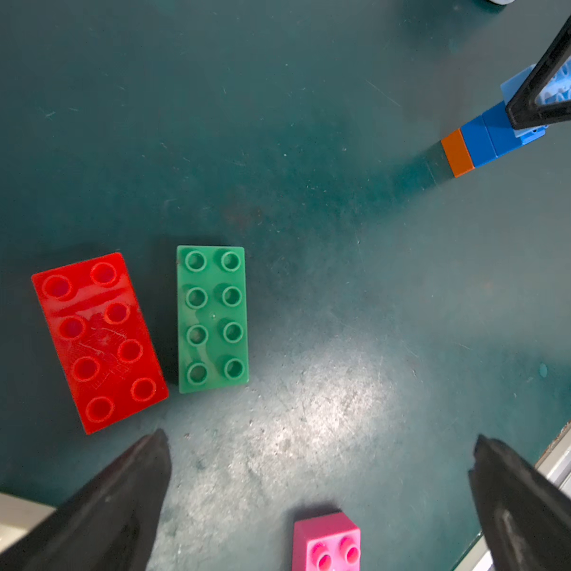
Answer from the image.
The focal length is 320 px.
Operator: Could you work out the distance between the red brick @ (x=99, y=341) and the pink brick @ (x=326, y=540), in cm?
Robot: 14.0 centimeters
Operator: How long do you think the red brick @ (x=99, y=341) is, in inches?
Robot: 2.5 inches
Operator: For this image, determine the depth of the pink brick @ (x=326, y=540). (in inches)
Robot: 6.3 inches
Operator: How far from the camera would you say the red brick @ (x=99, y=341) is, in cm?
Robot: 13.2 centimeters
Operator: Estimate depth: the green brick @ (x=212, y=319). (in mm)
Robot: 151 millimeters
